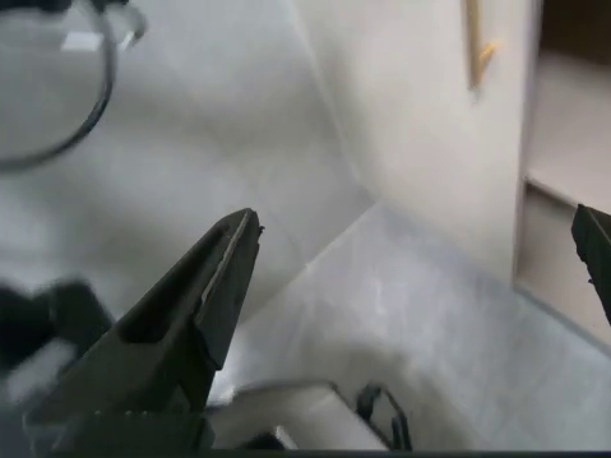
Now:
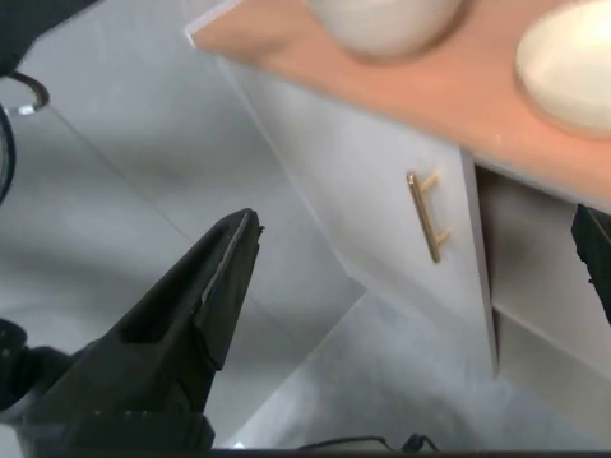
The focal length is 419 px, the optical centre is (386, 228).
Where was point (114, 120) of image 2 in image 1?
out of view
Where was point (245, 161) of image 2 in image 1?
[258, 2]
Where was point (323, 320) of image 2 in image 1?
[327, 226]
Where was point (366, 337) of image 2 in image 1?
[372, 248]
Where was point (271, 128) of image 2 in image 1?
out of view
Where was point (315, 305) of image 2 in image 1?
[321, 204]
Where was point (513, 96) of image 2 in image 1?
out of view
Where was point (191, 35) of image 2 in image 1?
out of view
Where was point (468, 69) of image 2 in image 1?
out of view
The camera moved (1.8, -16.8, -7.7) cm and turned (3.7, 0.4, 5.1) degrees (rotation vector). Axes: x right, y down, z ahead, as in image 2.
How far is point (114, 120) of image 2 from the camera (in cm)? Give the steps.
In image 1: out of view, so can't triangulate
Depth ≈ 56.8 cm
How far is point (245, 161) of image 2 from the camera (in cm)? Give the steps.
In image 1: (258, 2)
Lens distortion: small
Corrected for the turn = (258, 2) rotated by (-3.7, -0.4, -5.1) degrees = (241, 47)
Parallax in y = 47 - 161 = -114 px
Pixels from centre = 47 - 228 = -181 px
Depth = (focal length × move down - pixels from centre × move ahead) / parallax = (419 × (-16.8) - (-181) × (-7.7)) / (-114) = (-7039.2 - 1393.7) / (-114) = -8432.9 / (-114) = 74.0 cm
